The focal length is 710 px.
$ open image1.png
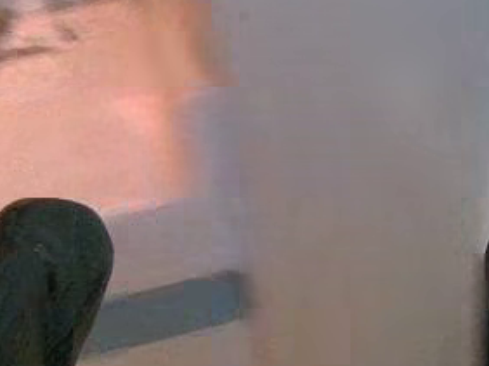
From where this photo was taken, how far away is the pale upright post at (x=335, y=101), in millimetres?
Relative to the camera, the pale upright post at (x=335, y=101) sits at a depth of 211 millimeters.

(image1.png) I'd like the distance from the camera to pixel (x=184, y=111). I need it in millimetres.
The scene depth at pixel (x=184, y=111) is 213 millimeters.

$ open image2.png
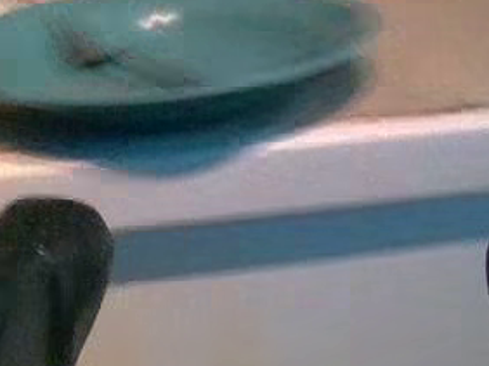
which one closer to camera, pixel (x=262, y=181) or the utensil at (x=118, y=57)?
Between pixel (x=262, y=181) and the utensil at (x=118, y=57), the one more in the foreground is pixel (x=262, y=181).

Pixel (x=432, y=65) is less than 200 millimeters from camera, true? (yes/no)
no

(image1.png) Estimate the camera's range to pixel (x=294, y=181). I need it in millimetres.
The z-distance from the camera to pixel (x=294, y=181) is 221 millimeters.

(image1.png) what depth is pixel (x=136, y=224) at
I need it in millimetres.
The estimated depth of pixel (x=136, y=224) from the camera is 210 millimeters.

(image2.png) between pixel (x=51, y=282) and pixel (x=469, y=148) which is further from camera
Of pixel (x=51, y=282) and pixel (x=469, y=148), the one with the larger depth is pixel (x=469, y=148).

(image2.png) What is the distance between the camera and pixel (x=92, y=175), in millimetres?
Pixel (x=92, y=175) has a depth from the camera of 267 millimeters.

